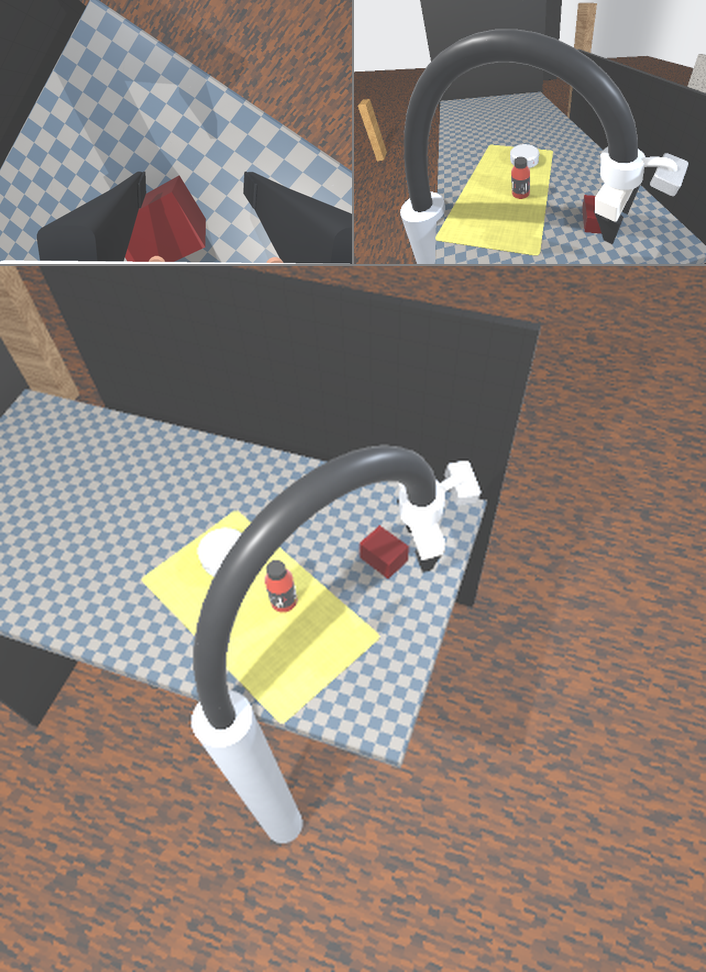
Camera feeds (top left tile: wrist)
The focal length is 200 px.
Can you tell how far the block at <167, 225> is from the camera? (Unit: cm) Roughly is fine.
~16 cm
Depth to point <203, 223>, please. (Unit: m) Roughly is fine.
~0.19 m
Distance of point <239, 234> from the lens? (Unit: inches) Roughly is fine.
~8 in
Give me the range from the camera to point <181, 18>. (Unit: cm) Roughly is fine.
~85 cm
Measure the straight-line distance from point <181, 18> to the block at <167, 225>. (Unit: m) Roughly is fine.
~0.88 m
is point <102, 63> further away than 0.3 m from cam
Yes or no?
no
